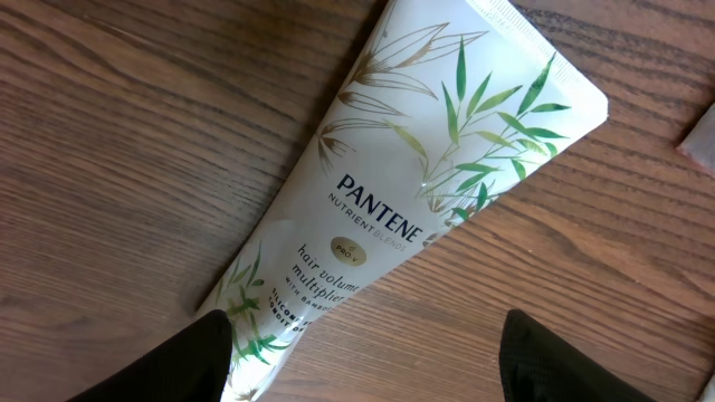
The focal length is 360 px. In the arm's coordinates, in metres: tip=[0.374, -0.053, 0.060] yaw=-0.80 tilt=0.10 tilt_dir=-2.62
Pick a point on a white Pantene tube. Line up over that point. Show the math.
White Pantene tube: at (463, 105)
Spot straight below the gripper: (358, 263)
Error right in the picture ≈ 0.030 m
Error up in the picture ≈ 0.046 m
Picture right, in the arm's axes = (cos(yaw), sin(yaw)) = (cos(-0.80), sin(-0.80)) = (0.697, -0.717)
Picture up, in the arm's axes = (-sin(yaw), cos(yaw)) = (0.717, 0.697)
Move = error right * picture right + error up * picture up = 0.030 * (0.697, -0.717) + 0.046 * (0.717, 0.697) = (0.054, 0.011) m
Goal = tip + move = (0.374, -0.053) + (0.054, 0.011) = (0.428, -0.042) m
Length of the move = sqrt(0.054^2 + 0.011^2) = 0.055 m
Lined up to begin with (within 0.02 m)? 0.055 >= 0.02, so no
